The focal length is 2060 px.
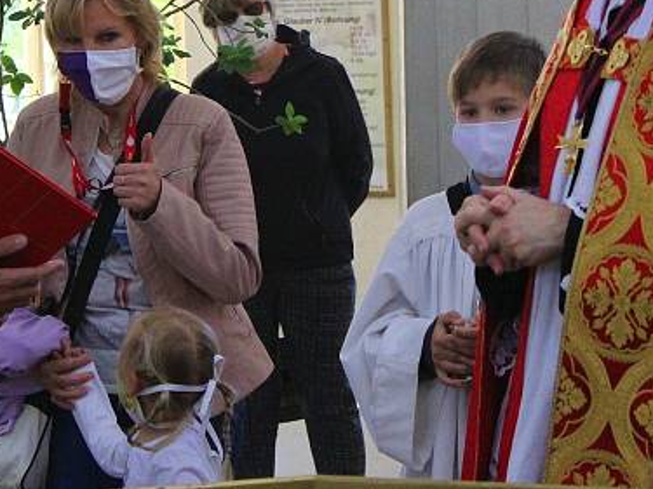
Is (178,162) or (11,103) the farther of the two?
(11,103)

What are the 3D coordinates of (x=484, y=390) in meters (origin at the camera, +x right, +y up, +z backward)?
(0.25, -0.23, -3.33)

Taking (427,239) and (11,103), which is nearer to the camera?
(427,239)

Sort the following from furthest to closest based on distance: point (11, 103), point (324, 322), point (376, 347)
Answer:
point (11, 103) → point (324, 322) → point (376, 347)

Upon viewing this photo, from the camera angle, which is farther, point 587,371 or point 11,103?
point 11,103

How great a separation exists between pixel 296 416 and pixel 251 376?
2.41 meters

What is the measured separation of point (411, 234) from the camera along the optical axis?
3800mm

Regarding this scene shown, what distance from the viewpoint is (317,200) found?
655 centimetres

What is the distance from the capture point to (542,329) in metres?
3.23

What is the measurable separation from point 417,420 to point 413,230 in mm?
355

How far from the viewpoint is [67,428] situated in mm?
4055

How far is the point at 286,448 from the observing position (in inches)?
348

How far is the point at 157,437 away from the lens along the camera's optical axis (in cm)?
401

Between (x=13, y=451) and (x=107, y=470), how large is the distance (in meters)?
0.21

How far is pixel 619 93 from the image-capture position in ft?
10.5

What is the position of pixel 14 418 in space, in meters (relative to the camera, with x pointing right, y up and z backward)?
(-0.62, -0.35, -4.09)

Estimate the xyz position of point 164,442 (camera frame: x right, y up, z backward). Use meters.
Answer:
(-0.31, -0.39, -4.00)

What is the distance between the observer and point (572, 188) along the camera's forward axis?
322cm

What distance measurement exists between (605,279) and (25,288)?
87 centimetres

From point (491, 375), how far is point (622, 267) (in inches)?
14.2

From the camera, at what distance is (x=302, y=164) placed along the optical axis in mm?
6556

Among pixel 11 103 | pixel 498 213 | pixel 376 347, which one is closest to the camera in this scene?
pixel 498 213

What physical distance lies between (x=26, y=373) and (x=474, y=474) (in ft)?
3.63
